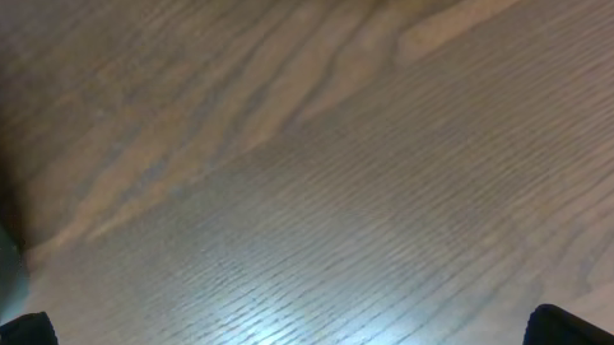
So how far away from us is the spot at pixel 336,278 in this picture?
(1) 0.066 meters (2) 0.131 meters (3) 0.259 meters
(3)

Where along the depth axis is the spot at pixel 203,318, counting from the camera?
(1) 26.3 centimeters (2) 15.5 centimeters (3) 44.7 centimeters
(1)

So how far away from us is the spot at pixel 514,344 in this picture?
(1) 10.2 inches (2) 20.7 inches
(1)

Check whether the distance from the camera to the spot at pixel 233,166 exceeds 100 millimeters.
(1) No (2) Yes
(2)

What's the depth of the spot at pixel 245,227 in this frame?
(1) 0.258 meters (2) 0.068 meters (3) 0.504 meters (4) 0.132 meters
(1)

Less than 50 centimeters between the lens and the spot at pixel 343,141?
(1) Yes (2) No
(1)

